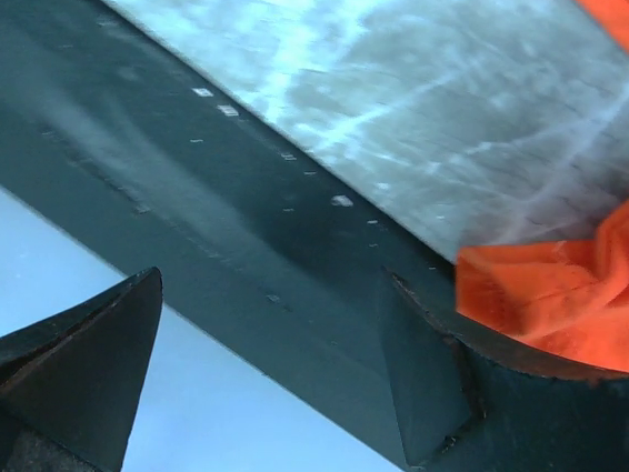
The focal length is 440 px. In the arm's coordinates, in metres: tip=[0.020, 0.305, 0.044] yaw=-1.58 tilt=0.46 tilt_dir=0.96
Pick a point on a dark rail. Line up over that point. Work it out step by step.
Dark rail: pixel (251, 239)
Going straight down, the gripper lands at: (299, 230)
Offset right in the image: about -0.020 m
Offset up in the image: about -0.009 m
Image right, in the arm's axes = (cos(yaw), sin(yaw)) = (cos(-1.58), sin(-1.58)) = (-0.009, -1.000)
Image up, in the arm's axes = (-sin(yaw), cos(yaw)) = (1.000, -0.009)
Move = offset right * image right + offset up * image up = -0.020 * (-0.009, -1.000) + (-0.009) * (1.000, -0.009) = (-0.009, 0.020) m
Goal = tip + move = (0.020, 0.305) + (-0.009, 0.020) = (0.011, 0.325) m
Distance to move = sqrt((-0.009)^2 + 0.020^2) = 0.022 m
Lined up already (within 0.02 m)? 0.022 >= 0.02, so no
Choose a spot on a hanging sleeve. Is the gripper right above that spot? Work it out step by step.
Hanging sleeve: pixel (551, 294)
Going straight down, the gripper lands at: (299, 230)
Offset right in the image: about 0.087 m
Offset up in the image: about 0.008 m, after correcting for the viewing angle (in raw pixels, the point is below the landing spot)
Image right, in the arm's axes = (cos(yaw), sin(yaw)) = (cos(-1.58), sin(-1.58)) = (-0.009, -1.000)
Image up, in the arm's axes = (-sin(yaw), cos(yaw)) = (1.000, -0.009)
Move = offset right * image right + offset up * image up = 0.087 * (-0.009, -1.000) + 0.008 * (1.000, -0.009) = (0.007, -0.087) m
Goal = tip + move = (0.020, 0.305) + (0.007, -0.087) = (0.027, 0.218) m
Distance to move = sqrt(0.007^2 + (-0.087)^2) = 0.087 m
Lined up (within 0.02 m)? 0.087 >= 0.02, so no
